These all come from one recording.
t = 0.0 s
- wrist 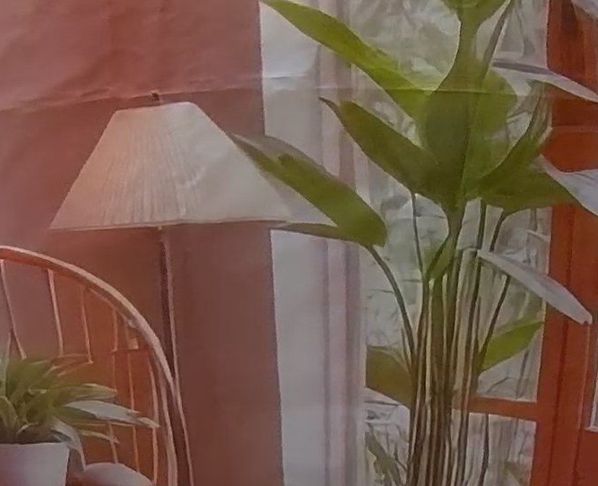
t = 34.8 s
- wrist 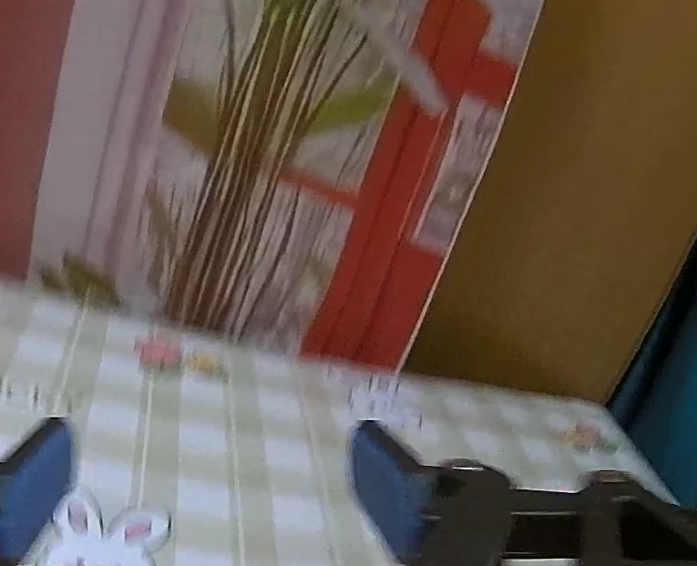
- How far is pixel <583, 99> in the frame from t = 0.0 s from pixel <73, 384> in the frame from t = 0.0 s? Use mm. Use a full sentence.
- The distance from pixel <583, 99> in the frame from t = 0.0 s to pixel <73, 384> in the frame from t = 0.0 s is 602 millimeters.
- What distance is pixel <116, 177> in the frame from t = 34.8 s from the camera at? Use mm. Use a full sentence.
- The camera is separated from pixel <116, 177> in the frame from t = 34.8 s by 544 millimeters.
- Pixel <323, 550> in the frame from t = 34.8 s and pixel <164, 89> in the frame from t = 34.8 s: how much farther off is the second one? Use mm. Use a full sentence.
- Pixel <164, 89> in the frame from t = 34.8 s is farther from the camera than pixel <323, 550> in the frame from t = 34.8 s by 104 millimeters.
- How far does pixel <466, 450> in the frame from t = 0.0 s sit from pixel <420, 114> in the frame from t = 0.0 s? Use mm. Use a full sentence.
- The segment joining pixel <420, 114> in the frame from t = 0.0 s and pixel <466, 450> in the frame from t = 0.0 s has a length of 352 millimeters.
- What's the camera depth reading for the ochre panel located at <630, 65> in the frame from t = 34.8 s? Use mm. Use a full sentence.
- The z-distance from the camera to the ochre panel located at <630, 65> in the frame from t = 34.8 s is 604 millimeters.
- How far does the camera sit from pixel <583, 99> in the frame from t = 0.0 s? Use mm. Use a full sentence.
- The photo places pixel <583, 99> in the frame from t = 0.0 s at a depth of 597 millimeters.
